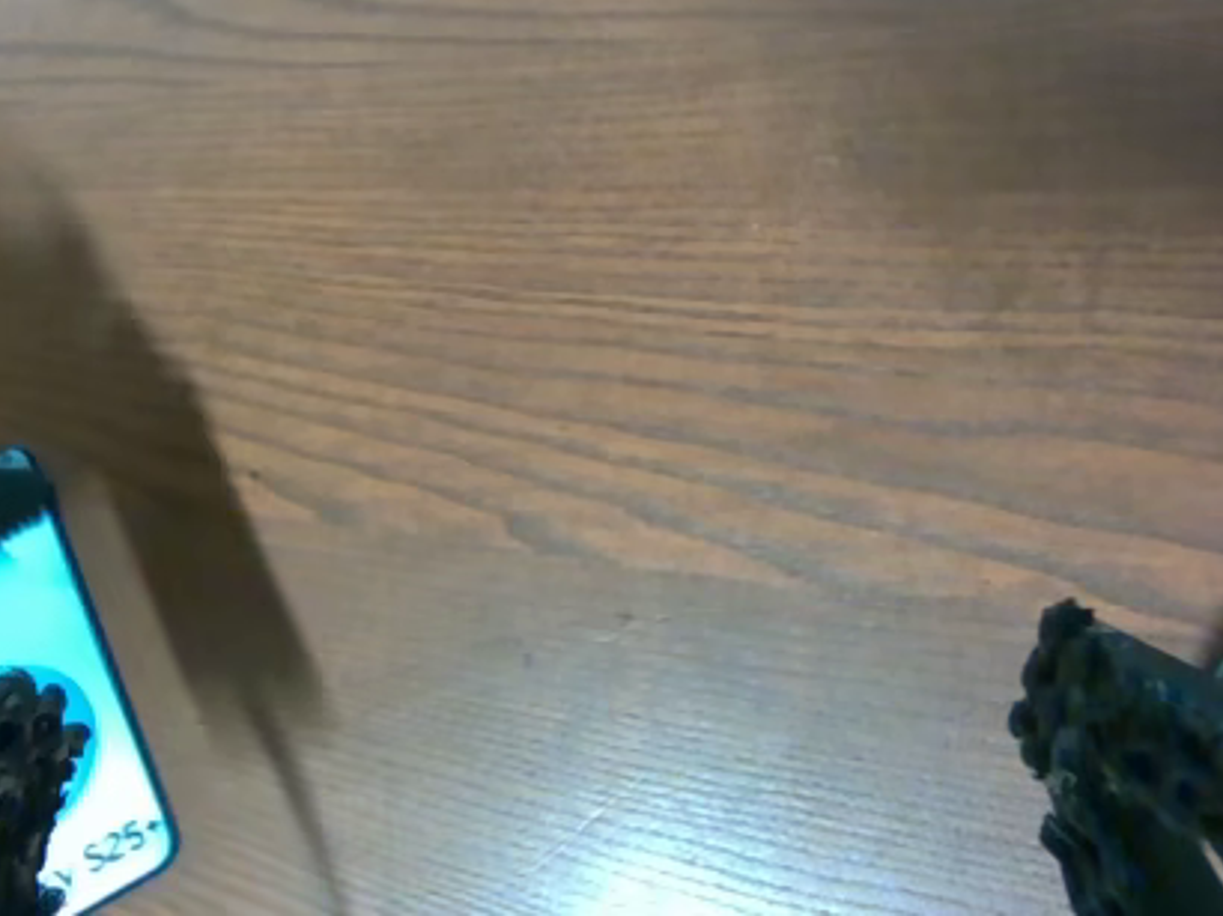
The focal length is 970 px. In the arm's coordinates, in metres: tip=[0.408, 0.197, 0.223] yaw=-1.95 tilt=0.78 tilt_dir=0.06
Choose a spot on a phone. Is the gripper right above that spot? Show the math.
Phone: at (7, 616)
Where the gripper would land: (797, 665)
Offset right in the picture: about -0.251 m
Offset up in the picture: about 0.013 m
Picture right, in the arm's axes = (cos(yaw), sin(yaw)) = (cos(-1.95), sin(-1.95)) = (-0.370, -0.929)
Picture up, in the arm's axes = (-sin(yaw), cos(yaw)) = (0.929, -0.370)
Move = offset right * picture right + offset up * picture up = -0.251 * (-0.370, -0.929) + 0.013 * (0.929, -0.370) = (0.105, 0.228) m
Target = tip + move = (0.408, 0.197) + (0.105, 0.228) = (0.513, 0.425) m
Length of the move = sqrt(0.105^2 + 0.228^2) = 0.251 m
Lined up (within 0.02 m)? 0.251 >= 0.02, so no
